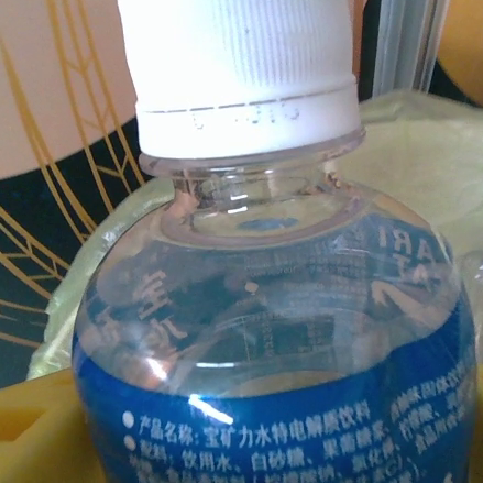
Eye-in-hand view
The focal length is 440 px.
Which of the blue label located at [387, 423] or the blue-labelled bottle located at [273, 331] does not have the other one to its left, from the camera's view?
The blue-labelled bottle.
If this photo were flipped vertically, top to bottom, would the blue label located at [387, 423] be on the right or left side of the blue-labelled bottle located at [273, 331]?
Right.
